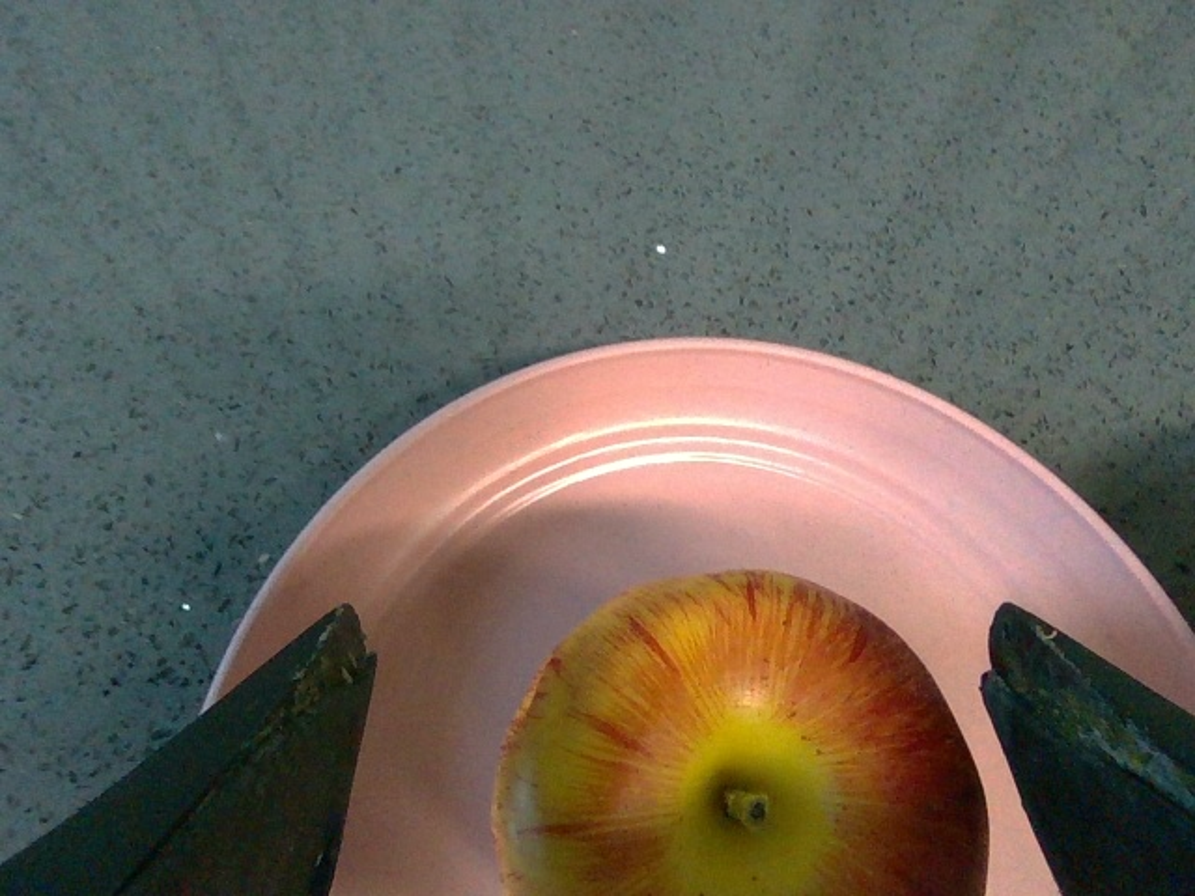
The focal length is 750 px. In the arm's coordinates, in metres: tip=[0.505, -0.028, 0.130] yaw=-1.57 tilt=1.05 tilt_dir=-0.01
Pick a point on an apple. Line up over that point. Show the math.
Apple: at (747, 745)
Where the gripper would land: (657, 627)
Error right in the image ~ 0.012 m
Error up in the image ~ -0.015 m
Image right, in the arm's axes = (cos(yaw), sin(yaw)) = (cos(-1.57), sin(-1.57)) = (0.001, -1.000)
Image up, in the arm's axes = (-sin(yaw), cos(yaw)) = (1.000, 0.001)
Move = error right * image right + error up * image up = 0.012 * (0.001, -1.000) + (-0.015) * (1.000, 0.001) = (-0.015, -0.012) m
Target = tip + move = (0.505, -0.028) + (-0.015, -0.012) = (0.490, -0.040) m
Length of the move = sqrt((-0.015)**2 + (-0.012)**2) = 0.019 m
Already lined up (within 0.02 m)? 0.019 < 0.02, so yes
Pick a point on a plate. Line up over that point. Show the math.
Plate: at (615, 448)
Where the gripper would land: (657, 627)
Error right in the image ~ -0.002 m
Error up in the image ~ 0.060 m
Image right, in the arm's axes = (cos(yaw), sin(yaw)) = (cos(-1.57), sin(-1.57)) = (0.001, -1.000)
Image up, in the arm's axes = (-sin(yaw), cos(yaw)) = (1.000, 0.001)
Move = error right * image right + error up * image up = -0.002 * (0.001, -1.000) + 0.060 * (1.000, 0.001) = (0.060, 0.002) m
Target = tip + move = (0.505, -0.028) + (0.060, 0.002) = (0.565, -0.026) m
Length of the move = sqrt(0.060**2 + 0.002**2) = 0.060 m
Already lined up (within 0.02 m)? 0.060 >= 0.02, so no
